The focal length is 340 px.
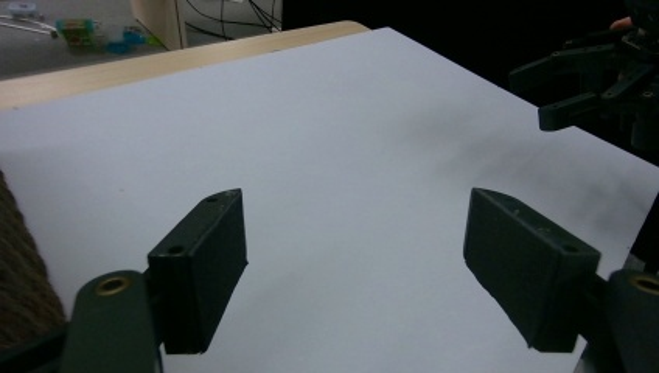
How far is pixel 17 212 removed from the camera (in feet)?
0.818

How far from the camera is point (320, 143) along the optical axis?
1.251 feet

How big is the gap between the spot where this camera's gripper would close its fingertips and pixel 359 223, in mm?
202

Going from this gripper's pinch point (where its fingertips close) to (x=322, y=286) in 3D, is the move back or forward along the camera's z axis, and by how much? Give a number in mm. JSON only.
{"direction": "forward", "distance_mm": 149}

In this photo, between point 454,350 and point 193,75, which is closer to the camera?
point 454,350

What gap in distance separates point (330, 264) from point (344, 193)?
8.3 cm

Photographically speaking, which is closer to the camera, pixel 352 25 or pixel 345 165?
pixel 345 165

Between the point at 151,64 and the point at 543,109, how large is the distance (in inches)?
18.38

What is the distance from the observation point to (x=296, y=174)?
0.340 m

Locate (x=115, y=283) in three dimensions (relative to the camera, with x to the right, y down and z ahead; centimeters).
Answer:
(-4.3, 1.9, 6.7)

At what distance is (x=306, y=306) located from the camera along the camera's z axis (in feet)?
0.819

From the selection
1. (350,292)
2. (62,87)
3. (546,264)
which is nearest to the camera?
(546,264)

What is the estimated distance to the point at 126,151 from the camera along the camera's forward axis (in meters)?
0.322

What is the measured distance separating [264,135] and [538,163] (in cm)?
34.2

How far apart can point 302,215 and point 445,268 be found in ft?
0.441

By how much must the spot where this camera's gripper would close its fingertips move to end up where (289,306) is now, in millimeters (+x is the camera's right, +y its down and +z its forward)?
(-39, 81, 134)

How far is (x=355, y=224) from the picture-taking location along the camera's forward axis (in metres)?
0.310

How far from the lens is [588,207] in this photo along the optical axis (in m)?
0.384

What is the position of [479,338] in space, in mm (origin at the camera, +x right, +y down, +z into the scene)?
(114, 116, 256)

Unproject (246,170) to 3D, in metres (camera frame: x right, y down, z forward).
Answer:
(-0.082, -0.016, 0.333)

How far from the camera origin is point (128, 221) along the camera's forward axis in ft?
0.890

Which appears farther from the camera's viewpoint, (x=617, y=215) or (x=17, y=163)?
(x=617, y=215)

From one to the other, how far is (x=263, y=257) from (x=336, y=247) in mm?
62

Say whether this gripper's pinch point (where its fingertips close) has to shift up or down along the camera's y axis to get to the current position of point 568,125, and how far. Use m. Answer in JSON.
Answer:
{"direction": "up", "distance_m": 0.059}

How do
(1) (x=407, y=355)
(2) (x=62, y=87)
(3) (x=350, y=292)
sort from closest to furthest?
(1) (x=407, y=355), (3) (x=350, y=292), (2) (x=62, y=87)

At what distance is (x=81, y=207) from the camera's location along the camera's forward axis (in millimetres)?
272

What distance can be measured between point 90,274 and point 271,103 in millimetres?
264
